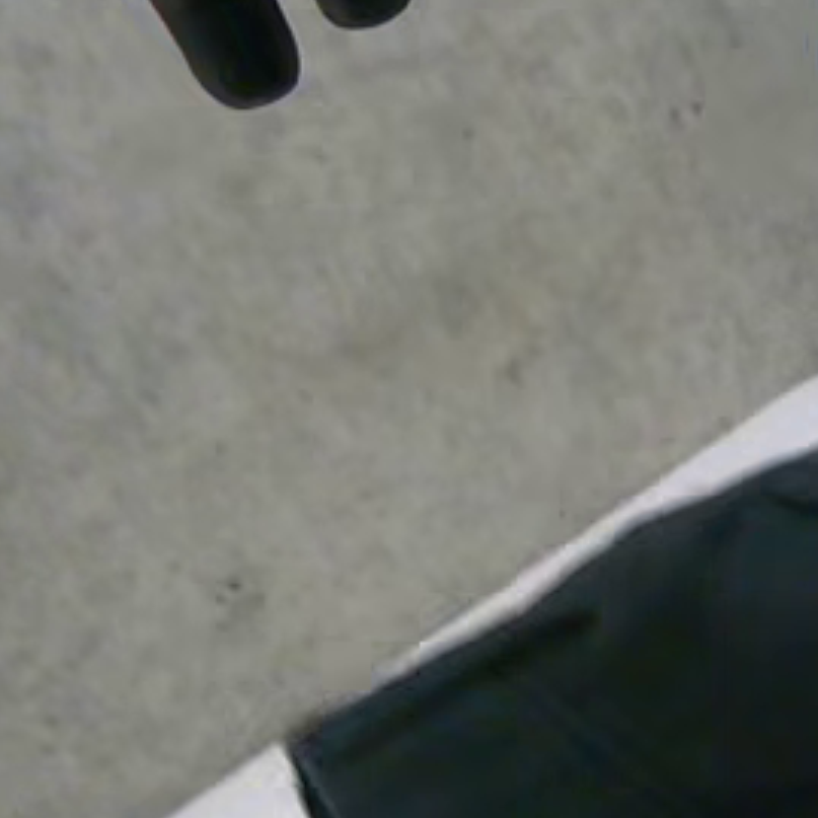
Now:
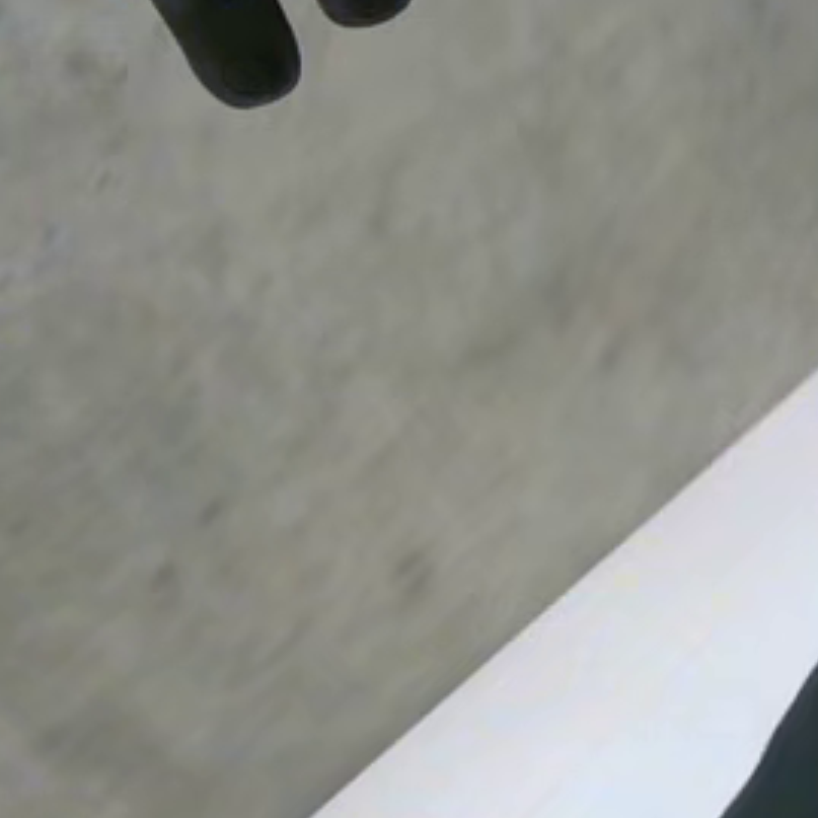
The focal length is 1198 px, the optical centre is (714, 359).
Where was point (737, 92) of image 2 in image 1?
[684, 99]
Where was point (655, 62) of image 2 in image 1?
[590, 55]
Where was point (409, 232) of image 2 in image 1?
[275, 203]
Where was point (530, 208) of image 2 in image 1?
[428, 193]
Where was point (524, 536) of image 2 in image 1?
[386, 565]
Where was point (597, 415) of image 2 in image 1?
[490, 433]
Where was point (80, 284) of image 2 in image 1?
out of view
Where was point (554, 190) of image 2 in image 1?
[459, 177]
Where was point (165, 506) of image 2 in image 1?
out of view
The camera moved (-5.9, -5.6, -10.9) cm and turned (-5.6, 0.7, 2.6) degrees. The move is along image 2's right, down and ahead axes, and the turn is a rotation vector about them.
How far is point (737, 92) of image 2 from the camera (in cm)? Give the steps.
Same point in image 1: (684, 99)
Lens distortion: small
Corrected for the turn = (684, 99) rotated by (5.6, -0.7, -2.6) degrees = (654, -25)
Shift in y = -25 - 92 = -117 px
Pixels from centre = -25 - 359 = -384 px
Depth = (focal length * move down - pixels from centre * move ahead) / shift = (1198 * (-5.6) - (-384) * (-10.9)) / (-117) = (-6708.8 - 4185.6) / (-117) = -10894.4 / (-117) = 93.1 cm
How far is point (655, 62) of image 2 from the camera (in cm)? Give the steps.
Same point in image 1: (590, 55)
Lens distortion: small
Corrected for the turn = (590, 55) rotated by (5.6, -0.7, -2.6) degrees = (554, -67)
Shift in y = -67 - 62 = -129 px
Pixels from centre = -67 - 359 = -426 px
Depth = (focal length * move down - pixels from centre * move ahead) / shift = (1198 * (-5.6) - (-426) * (-10.9)) / (-129) = (-6708.8 - 4643.4) / (-129) = -11352.2 / (-129) = 88.0 cm
